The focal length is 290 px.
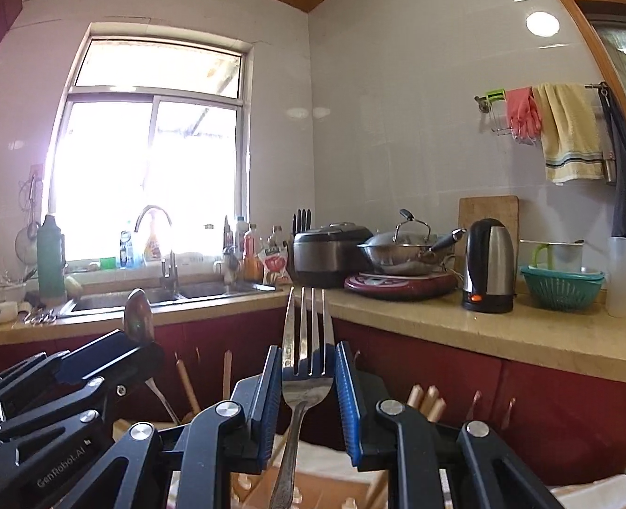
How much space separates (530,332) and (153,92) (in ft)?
6.089

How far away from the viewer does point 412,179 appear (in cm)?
121.4

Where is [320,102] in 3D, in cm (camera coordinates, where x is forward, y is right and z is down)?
(170.3, 5.4, -100.7)

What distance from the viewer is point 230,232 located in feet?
4.483

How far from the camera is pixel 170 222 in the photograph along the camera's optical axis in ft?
3.578

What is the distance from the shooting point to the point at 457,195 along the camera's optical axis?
1.042 meters

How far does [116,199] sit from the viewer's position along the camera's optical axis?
1.167 metres

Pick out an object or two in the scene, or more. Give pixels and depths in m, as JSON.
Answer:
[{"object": "kitchen counter", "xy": [526, 332], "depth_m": 0.429}, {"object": "steel fork", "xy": [306, 390], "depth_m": 0.104}]

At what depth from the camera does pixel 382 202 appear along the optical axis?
1.364 m

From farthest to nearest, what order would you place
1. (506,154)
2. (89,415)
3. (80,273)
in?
(80,273)
(506,154)
(89,415)

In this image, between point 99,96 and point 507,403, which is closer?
point 507,403

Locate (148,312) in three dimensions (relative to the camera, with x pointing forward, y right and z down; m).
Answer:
(0.151, -0.100, 0.033)

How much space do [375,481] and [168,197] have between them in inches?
58.71

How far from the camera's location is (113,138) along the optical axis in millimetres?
1148

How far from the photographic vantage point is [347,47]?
1.477 meters

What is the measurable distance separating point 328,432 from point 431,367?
1.627ft

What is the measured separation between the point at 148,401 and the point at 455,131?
57.99 inches

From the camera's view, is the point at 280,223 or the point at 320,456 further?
the point at 280,223
